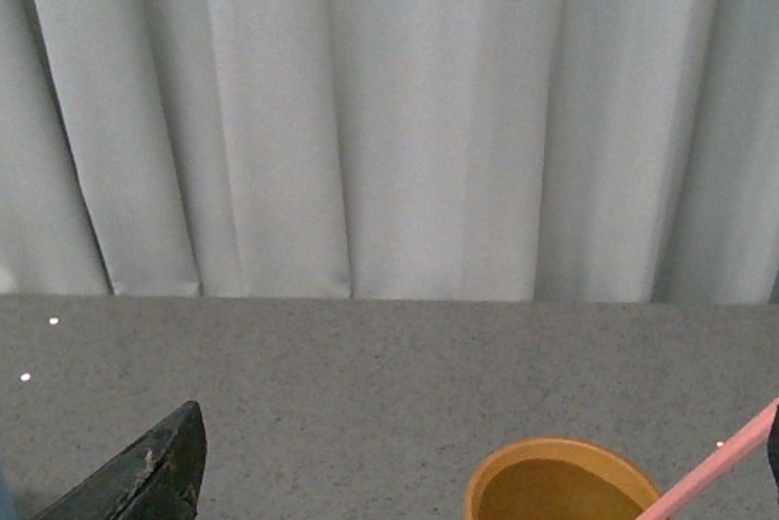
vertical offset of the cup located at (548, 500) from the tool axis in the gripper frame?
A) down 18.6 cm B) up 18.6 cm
A
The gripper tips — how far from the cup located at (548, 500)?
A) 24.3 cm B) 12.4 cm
A
